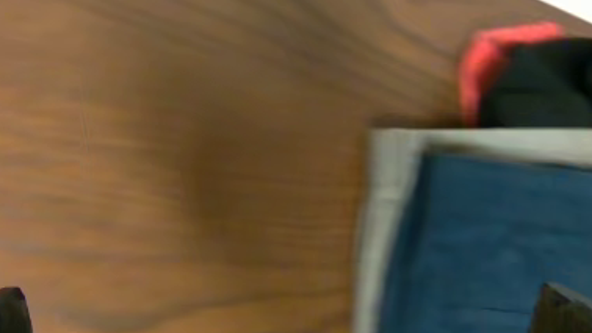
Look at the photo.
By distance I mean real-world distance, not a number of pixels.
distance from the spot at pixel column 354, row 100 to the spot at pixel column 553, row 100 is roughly 15 cm
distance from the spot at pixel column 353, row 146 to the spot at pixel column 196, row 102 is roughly 11 cm
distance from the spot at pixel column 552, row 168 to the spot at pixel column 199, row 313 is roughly 25 cm
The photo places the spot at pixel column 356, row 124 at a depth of 36 cm.
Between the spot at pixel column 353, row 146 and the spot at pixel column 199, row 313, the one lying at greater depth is the spot at pixel column 353, row 146.
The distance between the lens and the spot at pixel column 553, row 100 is 38 cm.
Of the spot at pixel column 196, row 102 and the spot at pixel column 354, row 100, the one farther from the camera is the spot at pixel column 354, row 100.
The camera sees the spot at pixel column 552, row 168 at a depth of 34 cm.
